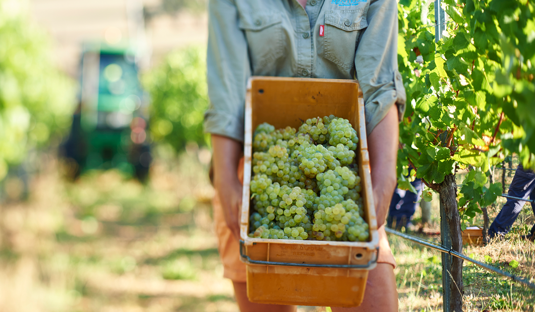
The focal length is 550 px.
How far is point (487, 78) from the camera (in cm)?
117.1
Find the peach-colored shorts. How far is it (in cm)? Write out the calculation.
Location: (234, 244)
Edge pixels: (218, 240), (391, 252)
Size in pixels = √((391 - 218)² + (252 - 240)²) = 173 px
Real size ≈ 48.0 cm
Depth = focal length × real size / size in pixels = 550 × 48.0 / 173 = 152.6 cm
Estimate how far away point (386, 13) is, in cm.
135.7
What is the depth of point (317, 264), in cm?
115.4
